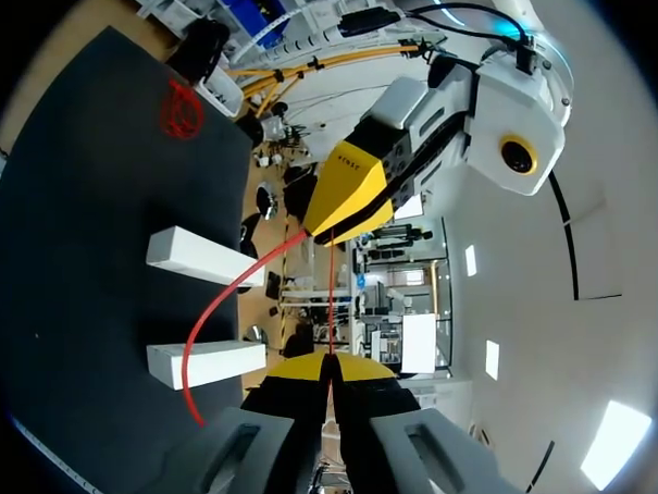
The distance from the camera to the spot at pixel x=351, y=336 is 1.83 metres.
Between the spot at pixel x=418, y=68 and the spot at pixel x=151, y=201, the one more in the foreground is the spot at pixel x=151, y=201.
The distance between the lens and the spot at pixel x=497, y=222 is 2.64 metres.
Comparing the spot at pixel x=387, y=170 with the spot at pixel x=456, y=343, the nearer to the camera is the spot at pixel x=387, y=170.
The scene depth at the spot at pixel x=451, y=344 is 4.98 metres.
Measured in 3D, the distance from the spot at pixel x=497, y=222 to the spot at pixel x=351, y=336 is 2.63 metres.
